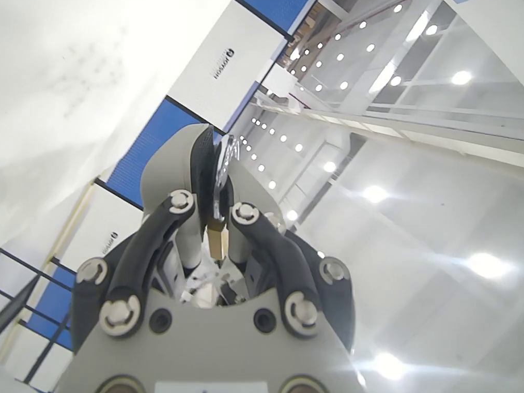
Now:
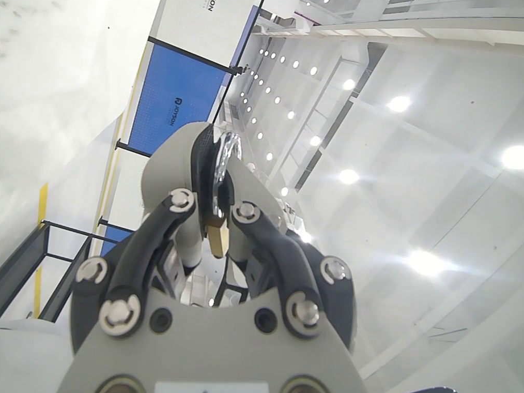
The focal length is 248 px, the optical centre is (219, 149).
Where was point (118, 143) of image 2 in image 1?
[96, 180]
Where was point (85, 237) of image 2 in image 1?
[32, 274]
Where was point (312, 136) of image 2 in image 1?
[290, 209]
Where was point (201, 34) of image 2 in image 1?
[203, 96]
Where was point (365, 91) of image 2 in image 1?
[343, 176]
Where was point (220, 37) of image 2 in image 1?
[220, 102]
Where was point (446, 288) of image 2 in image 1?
out of view
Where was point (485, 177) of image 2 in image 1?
[452, 280]
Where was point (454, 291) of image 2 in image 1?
out of view
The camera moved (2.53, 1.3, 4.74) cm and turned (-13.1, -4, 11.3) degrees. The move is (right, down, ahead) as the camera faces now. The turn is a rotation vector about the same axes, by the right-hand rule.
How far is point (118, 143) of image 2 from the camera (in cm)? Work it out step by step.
In image 1: (96, 180)
Lens distortion: small
Without the rotation = (96, 180) rotated by (13.1, 4, -11.3) degrees = (121, 144)
Disparity in x = 121 - 118 = 3 px, too small to triangulate
Depth by eye ~ 362.9 cm
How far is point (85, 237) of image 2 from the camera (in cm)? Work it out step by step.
In image 1: (32, 274)
Lens distortion: too large to triangulate
Depth by eye ~ 320.1 cm
